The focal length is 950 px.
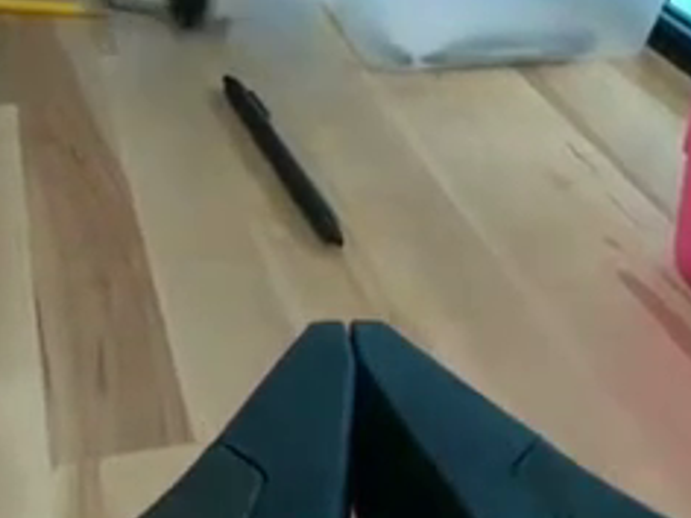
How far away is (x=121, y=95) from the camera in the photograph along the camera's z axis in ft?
1.531

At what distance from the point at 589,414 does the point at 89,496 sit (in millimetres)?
163

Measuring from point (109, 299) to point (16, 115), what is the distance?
0.485 feet

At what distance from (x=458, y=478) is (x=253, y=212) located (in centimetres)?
33.1

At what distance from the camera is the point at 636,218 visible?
1.380 feet

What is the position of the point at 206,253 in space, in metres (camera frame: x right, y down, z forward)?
(-0.055, -0.003, 0.371)

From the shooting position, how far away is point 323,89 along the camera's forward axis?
48.9 cm

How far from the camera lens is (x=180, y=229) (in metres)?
0.382

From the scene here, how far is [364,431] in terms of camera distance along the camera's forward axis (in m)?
0.088

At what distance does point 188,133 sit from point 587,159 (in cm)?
18.9

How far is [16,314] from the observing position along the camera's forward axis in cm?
33.2

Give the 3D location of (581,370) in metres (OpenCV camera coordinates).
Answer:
(0.081, 0.038, 0.340)

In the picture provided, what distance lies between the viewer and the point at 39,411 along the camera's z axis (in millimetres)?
297

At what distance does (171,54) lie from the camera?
20.00 inches

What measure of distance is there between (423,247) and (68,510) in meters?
0.180

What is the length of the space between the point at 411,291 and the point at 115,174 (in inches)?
5.55

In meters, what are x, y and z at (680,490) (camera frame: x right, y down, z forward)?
(0.101, 0.070, 0.302)

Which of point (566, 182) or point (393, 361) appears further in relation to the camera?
point (566, 182)

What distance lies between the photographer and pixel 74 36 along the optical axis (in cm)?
51.4
